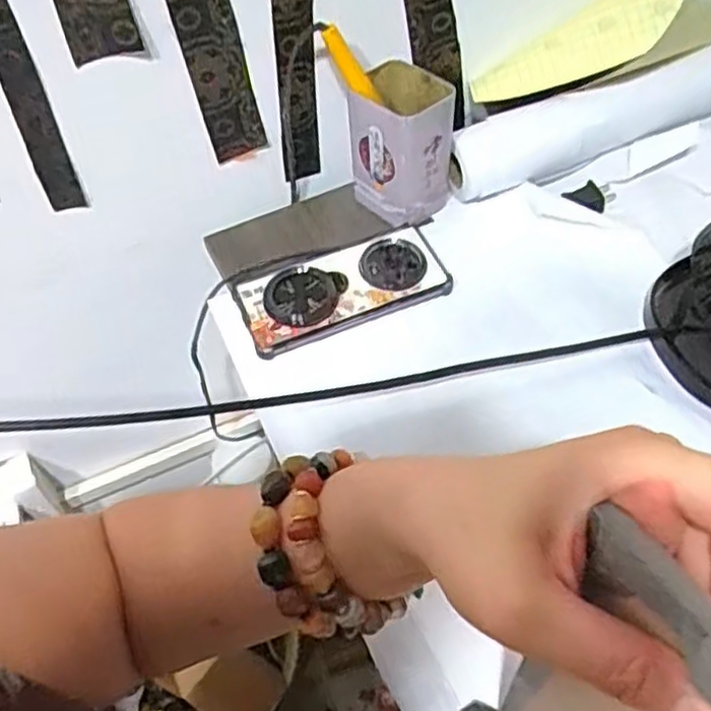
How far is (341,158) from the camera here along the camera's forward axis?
2.218 feet

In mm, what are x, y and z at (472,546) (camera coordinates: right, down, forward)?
(35, 57, 222)

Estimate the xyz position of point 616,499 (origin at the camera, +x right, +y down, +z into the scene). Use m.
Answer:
(0.071, 0.039, 0.204)

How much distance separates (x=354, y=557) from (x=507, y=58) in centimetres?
51.6

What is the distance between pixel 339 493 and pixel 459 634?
18.3 centimetres

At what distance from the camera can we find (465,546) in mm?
224

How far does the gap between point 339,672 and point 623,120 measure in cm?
86.5

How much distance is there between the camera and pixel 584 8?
0.665m

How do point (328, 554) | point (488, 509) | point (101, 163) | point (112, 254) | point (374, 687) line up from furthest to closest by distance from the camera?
point (374, 687) > point (112, 254) > point (101, 163) > point (328, 554) > point (488, 509)

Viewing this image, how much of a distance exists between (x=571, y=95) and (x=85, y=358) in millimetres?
513

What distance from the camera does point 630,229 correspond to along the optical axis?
0.641 meters

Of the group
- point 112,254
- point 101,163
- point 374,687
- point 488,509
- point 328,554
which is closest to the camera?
point 488,509

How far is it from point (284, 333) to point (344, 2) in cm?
25.3

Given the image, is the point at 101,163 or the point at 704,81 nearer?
the point at 101,163

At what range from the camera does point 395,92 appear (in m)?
0.627

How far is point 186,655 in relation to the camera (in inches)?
13.85

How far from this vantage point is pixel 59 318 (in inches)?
27.06

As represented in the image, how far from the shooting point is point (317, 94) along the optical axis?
2.038 ft

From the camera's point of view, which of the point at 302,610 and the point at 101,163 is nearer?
the point at 302,610

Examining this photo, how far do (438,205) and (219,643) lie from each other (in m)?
0.430

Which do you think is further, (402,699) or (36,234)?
(36,234)

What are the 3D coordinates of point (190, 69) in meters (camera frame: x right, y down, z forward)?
(-0.126, -0.219, 0.569)

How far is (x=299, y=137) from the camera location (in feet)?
2.132
